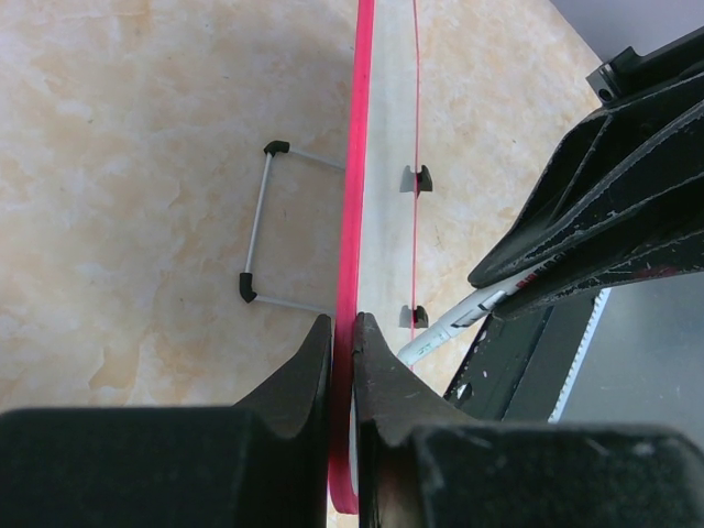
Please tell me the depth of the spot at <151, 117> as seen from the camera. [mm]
Approximately 405 millimetres
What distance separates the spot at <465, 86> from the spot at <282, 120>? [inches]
Approximately 10.3 inches
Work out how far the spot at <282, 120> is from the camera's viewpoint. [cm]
Approximately 46.3 centimetres
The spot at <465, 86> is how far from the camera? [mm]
Approximately 596 millimetres
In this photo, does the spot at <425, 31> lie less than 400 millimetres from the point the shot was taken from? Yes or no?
No
